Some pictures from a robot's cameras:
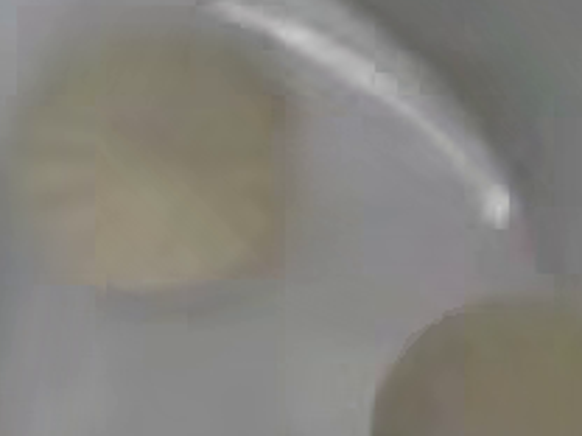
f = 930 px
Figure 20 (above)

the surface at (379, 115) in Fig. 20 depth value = 31.8 cm.
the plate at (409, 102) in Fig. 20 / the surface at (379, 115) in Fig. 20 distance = 1.2 cm.
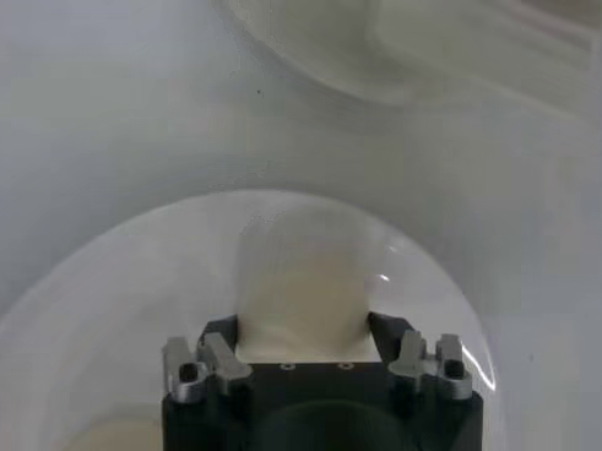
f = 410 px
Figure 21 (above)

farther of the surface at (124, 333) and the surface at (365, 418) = The surface at (124, 333).
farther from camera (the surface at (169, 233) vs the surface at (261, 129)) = The surface at (261, 129).
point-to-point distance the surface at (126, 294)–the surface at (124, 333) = 2.3 cm.
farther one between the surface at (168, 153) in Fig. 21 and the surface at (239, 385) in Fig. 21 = The surface at (168, 153) in Fig. 21.
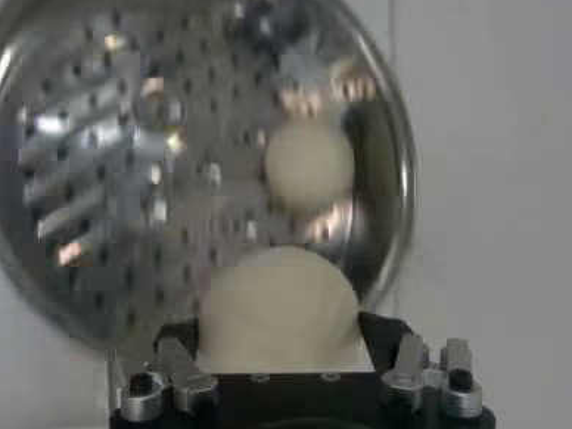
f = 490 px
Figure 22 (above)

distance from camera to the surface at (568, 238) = 46.8 cm.
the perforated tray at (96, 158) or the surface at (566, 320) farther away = The surface at (566, 320).
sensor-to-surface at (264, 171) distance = 38.1 cm.
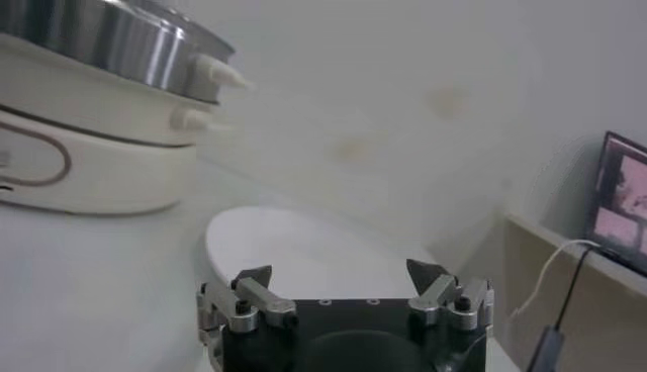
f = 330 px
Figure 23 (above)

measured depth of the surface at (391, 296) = 44.4 cm.
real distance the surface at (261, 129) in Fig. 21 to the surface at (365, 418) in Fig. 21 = 17.0 cm.
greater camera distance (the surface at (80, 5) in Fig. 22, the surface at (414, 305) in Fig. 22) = The surface at (414, 305) in Fig. 22.
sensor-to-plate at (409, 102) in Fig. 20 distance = 31.8 cm.
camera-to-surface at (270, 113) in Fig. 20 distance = 32.0 cm.
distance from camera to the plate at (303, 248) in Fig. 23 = 48.0 cm.
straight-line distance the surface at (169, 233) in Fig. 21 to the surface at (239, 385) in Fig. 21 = 8.7 cm.
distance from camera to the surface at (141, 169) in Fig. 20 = 32.1 cm.
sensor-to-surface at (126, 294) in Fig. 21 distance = 20.3 cm.
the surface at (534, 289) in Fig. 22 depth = 48.9 cm.
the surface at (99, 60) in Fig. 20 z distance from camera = 31.1 cm.
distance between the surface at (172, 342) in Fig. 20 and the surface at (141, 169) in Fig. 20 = 5.9 cm.
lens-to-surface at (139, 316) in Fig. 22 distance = 32.4 cm.
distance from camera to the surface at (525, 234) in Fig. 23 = 75.3 cm.
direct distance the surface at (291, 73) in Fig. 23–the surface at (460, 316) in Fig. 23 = 64.6 cm.
